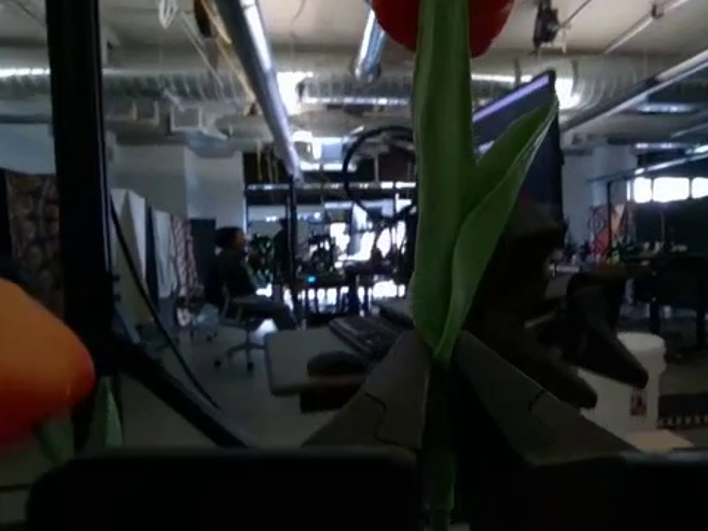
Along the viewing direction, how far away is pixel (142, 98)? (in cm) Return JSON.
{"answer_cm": 469}
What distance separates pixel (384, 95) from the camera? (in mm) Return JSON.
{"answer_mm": 4550}
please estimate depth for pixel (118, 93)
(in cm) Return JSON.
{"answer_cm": 463}
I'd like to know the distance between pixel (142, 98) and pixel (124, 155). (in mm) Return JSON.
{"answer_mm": 701}
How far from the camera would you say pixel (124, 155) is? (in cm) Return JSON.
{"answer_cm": 510}
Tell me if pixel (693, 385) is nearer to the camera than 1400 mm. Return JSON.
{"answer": false}
